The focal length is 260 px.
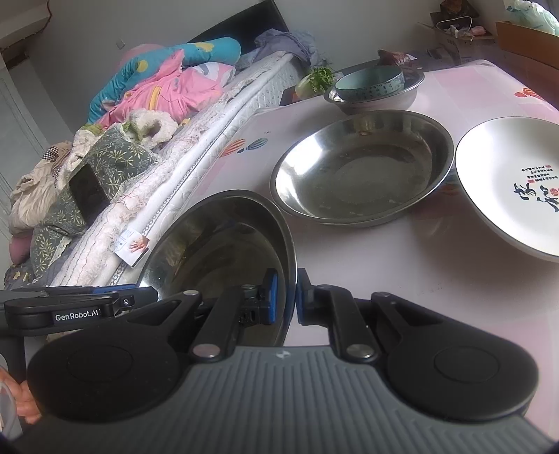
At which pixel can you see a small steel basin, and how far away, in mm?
(377,101), 319 mm

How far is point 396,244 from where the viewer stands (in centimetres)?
19.9

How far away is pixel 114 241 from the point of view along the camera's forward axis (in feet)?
1.24

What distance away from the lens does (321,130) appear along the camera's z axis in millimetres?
327

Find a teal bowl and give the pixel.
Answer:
(370, 82)

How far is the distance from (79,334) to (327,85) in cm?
67.3

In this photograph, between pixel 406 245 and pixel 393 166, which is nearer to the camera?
pixel 406 245

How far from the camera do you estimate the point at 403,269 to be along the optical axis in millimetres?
181

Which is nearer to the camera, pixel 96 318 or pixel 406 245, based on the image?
pixel 96 318

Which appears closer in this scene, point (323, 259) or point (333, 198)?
point (323, 259)

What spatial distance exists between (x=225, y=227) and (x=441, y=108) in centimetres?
34.6

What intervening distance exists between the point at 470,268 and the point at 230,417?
7.37 inches

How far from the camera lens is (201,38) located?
1.64 m

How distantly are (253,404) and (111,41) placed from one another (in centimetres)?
294.4

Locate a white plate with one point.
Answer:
(506,181)

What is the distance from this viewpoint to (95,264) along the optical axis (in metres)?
0.34

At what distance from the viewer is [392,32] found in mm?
1369

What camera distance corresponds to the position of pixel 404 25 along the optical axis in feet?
4.27

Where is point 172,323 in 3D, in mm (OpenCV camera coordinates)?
(-32, 32, 67)

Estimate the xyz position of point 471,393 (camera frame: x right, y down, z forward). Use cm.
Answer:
(3.9, 3.7, 3.3)
